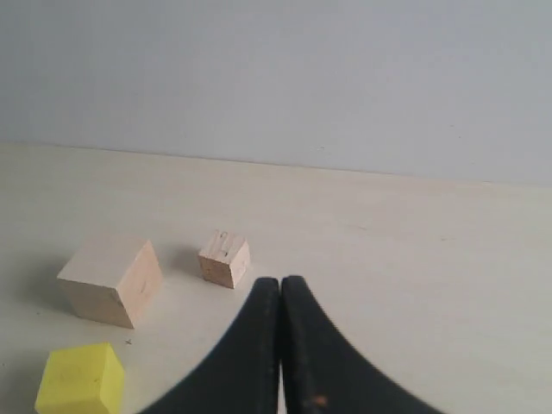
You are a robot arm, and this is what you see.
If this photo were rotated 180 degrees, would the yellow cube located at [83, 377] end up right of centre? Yes.
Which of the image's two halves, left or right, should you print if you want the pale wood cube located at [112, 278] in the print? Left.
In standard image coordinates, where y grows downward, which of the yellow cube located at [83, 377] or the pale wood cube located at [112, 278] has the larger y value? The yellow cube.
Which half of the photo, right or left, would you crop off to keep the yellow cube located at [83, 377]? Right.
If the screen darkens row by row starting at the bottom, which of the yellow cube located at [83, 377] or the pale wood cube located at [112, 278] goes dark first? The yellow cube.
